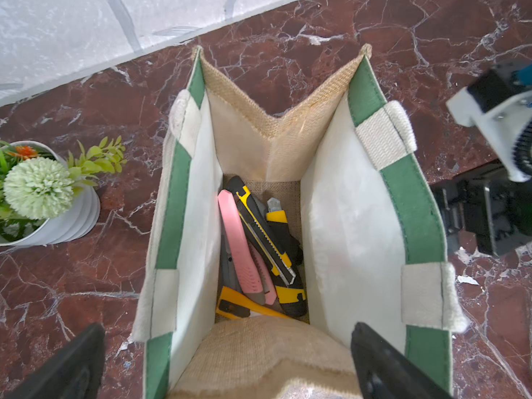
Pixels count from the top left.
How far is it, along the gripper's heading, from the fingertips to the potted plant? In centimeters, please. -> 16.3
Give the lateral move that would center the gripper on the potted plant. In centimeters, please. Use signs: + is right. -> -21.8
